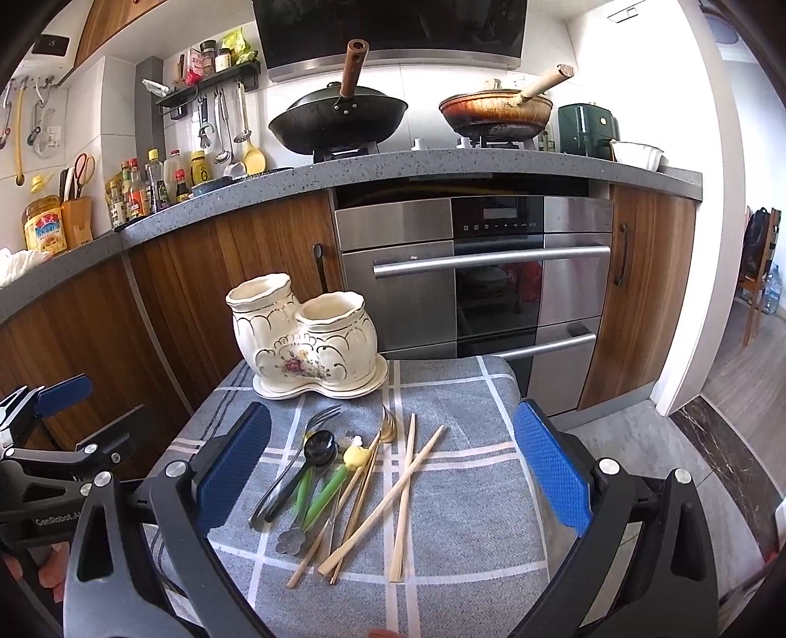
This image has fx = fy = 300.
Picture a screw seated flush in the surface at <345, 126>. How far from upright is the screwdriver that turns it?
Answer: 41°
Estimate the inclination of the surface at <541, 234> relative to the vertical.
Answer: 1°
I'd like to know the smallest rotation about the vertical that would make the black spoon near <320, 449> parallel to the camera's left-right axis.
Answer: 56°
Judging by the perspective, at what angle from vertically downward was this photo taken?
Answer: 63°
